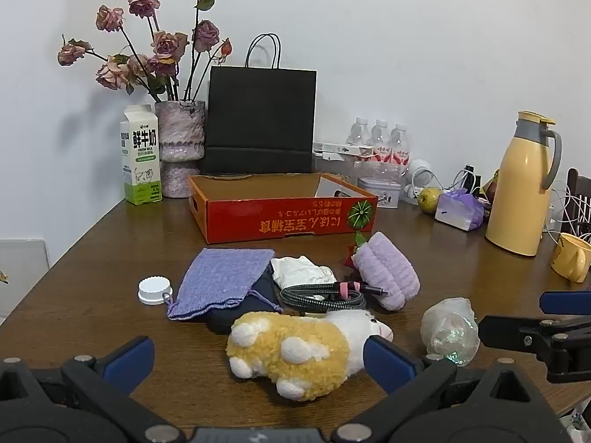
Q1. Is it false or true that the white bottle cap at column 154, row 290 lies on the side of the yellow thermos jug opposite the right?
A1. True.

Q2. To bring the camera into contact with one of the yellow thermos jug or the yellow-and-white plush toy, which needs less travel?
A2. The yellow-and-white plush toy.

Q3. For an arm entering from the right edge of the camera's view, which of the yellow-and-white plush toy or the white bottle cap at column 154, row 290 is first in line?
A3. The yellow-and-white plush toy.

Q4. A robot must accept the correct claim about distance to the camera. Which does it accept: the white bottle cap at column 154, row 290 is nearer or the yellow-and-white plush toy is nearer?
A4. The yellow-and-white plush toy is nearer.

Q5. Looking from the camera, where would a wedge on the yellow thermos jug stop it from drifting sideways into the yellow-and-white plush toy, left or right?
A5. Left.

